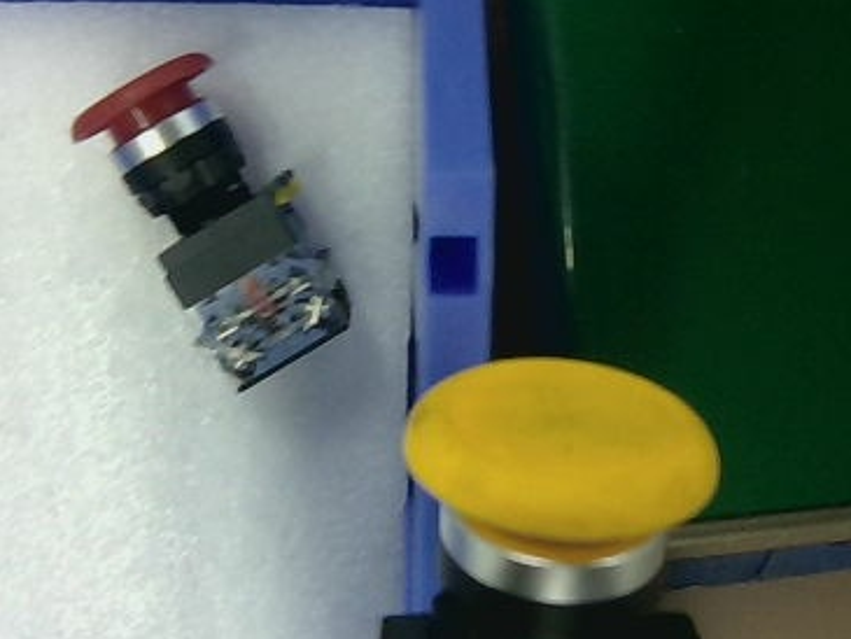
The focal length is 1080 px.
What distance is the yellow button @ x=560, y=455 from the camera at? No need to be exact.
Maybe 13 centimeters.
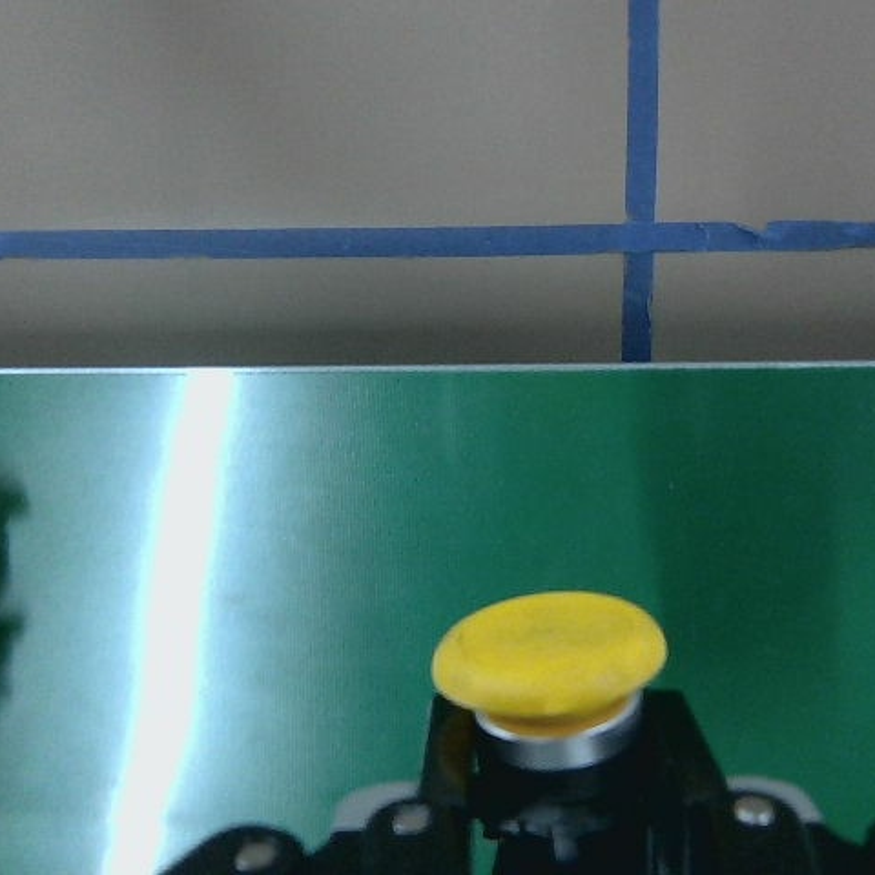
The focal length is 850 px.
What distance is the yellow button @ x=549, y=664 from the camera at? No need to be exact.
Maybe 14 centimeters.
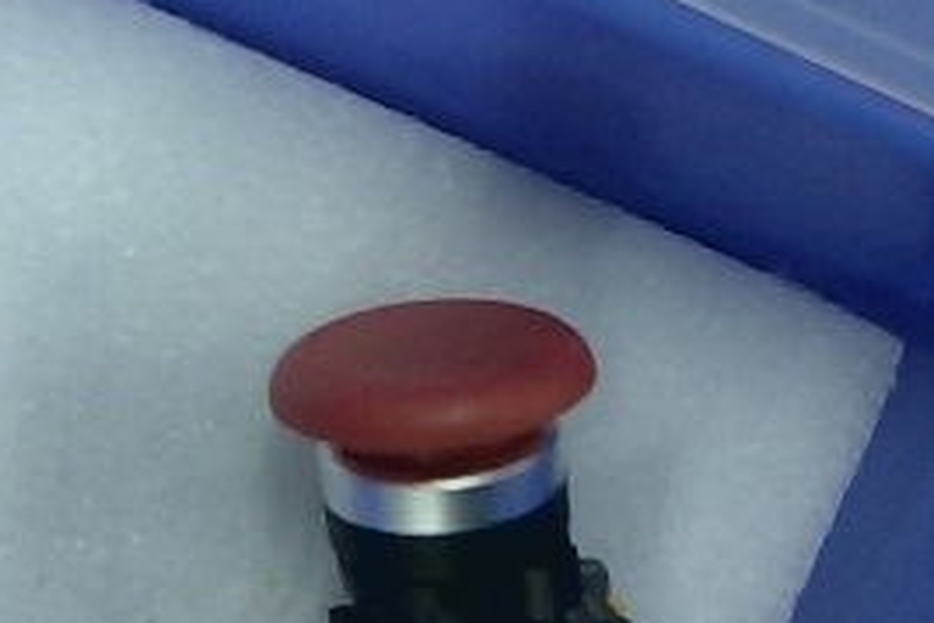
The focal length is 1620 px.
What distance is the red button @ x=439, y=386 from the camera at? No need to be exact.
Maybe 18 centimeters.
